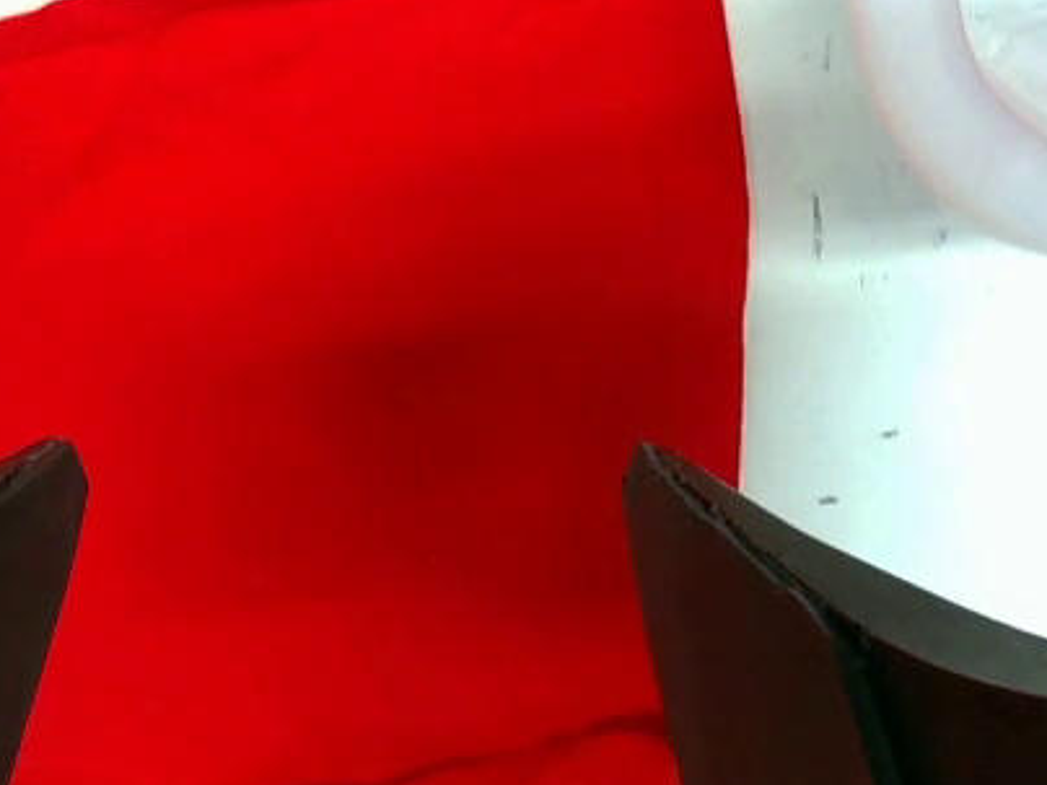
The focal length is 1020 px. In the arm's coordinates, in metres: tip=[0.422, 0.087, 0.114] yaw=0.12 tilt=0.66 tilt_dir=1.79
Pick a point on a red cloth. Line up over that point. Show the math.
Red cloth: pixel (351, 239)
Going straight down, the gripper lands at: (400, 330)
Error right in the picture ≈ -0.012 m
Error up in the picture ≈ 0.023 m
Picture right, in the arm's axes = (cos(yaw), sin(yaw)) = (cos(0.12), sin(0.12)) = (0.993, 0.120)
Picture up, in the arm's axes = (-sin(yaw), cos(yaw)) = (-0.120, 0.993)
Move = error right × picture right + error up × picture up = -0.012 × (0.993, 0.120) + 0.023 × (-0.120, 0.993) = (-0.015, 0.021) m
Target = tip + move = (0.422, 0.087) + (-0.015, 0.021) = (0.407, 0.108) m
Length of the move = √((-0.015)² + 0.021²) = 0.026 m
Lined up to begin with (within 0.02 m)? 0.026 ≥ 0.02, so no
